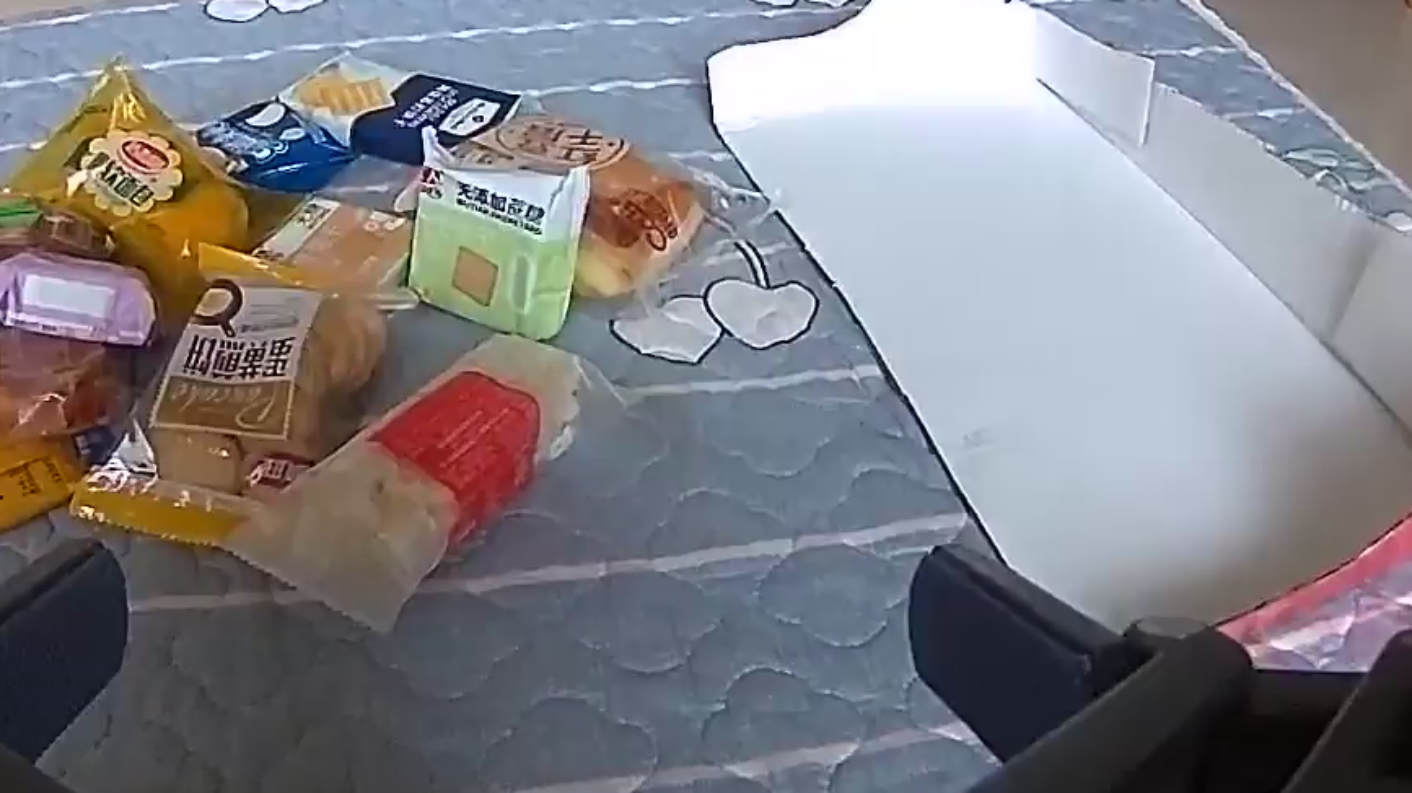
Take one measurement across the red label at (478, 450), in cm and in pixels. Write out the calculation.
True size ≈ 3.6 cm
Endpoints: (432, 390), (515, 497)
Size in the image = √((515 − 432)² + (497 − 390)²) = 135 px
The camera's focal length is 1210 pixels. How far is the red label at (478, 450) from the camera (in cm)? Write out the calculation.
Distance from the camera = focal length × true size ÷ size in the image = 1210 × 3.6 ÷ 135 = 32.3 cm
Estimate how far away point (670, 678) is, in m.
0.275
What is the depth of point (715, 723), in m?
0.263
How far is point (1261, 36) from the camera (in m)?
1.705
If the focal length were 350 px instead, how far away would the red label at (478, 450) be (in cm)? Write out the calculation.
Distance from the camera = focal length × true size ÷ size in the image = 350 × 3.6 ÷ 135 = 9.3 cm
